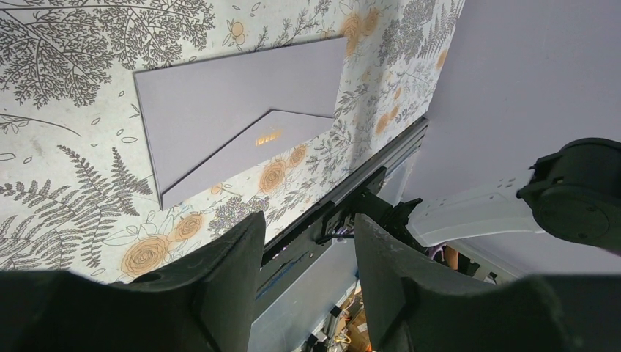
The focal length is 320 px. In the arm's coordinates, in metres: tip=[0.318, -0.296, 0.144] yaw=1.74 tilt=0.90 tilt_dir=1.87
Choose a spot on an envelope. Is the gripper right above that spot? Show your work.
Envelope: at (233, 108)
Spot straight below the gripper: (155, 121)
Error right in the picture: about 0.063 m
Error up in the picture: about -0.019 m, ignoring height (the point only appears above the landing spot because of the viewpoint)
Picture right, in the arm's axes = (cos(yaw), sin(yaw)) = (cos(1.74), sin(1.74)) = (-0.168, 0.986)
Picture up, in the arm's axes = (-sin(yaw), cos(yaw)) = (-0.986, -0.168)
Move = error right * picture right + error up * picture up = 0.063 * (-0.168, 0.986) + (-0.019) * (-0.986, -0.168) = (0.008, 0.065) m
New position = tip + move = (0.318, -0.296) + (0.008, 0.065) = (0.326, -0.231) m
Distance to move = sqrt(0.008^2 + 0.065^2) = 0.065 m
Lined up (within 0.02 m)? 0.065 >= 0.02, so no
